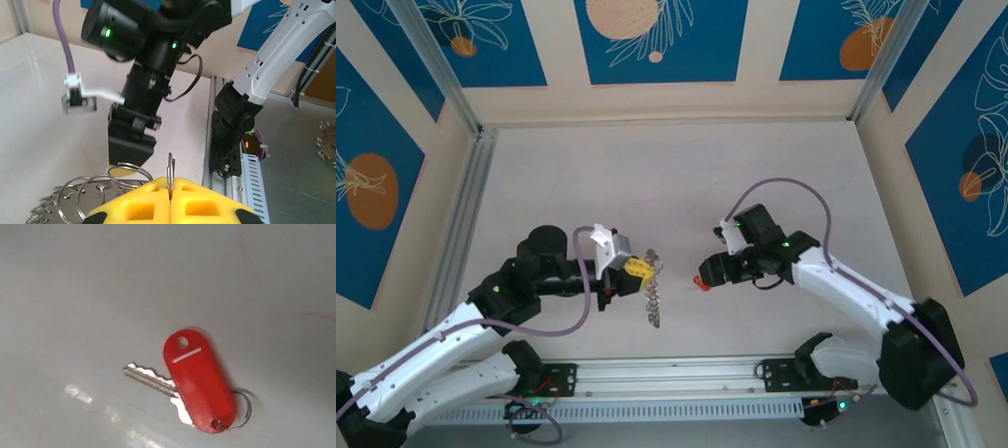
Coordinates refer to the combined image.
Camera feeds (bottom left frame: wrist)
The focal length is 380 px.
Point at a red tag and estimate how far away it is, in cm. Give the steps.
Position in the image: (198, 382)
Opposite edges: (177, 331), (224, 429)
Size in pixels = √((224 − 177)² + (429 − 331)²) = 109 px
Actual size ≈ 4.9 cm
Distance = focal length × actual size / size in pixels = 380 × 4.9 / 109 = 17.1 cm
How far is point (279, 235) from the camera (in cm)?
15.4
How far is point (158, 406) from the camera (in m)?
0.185
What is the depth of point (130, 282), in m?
0.187
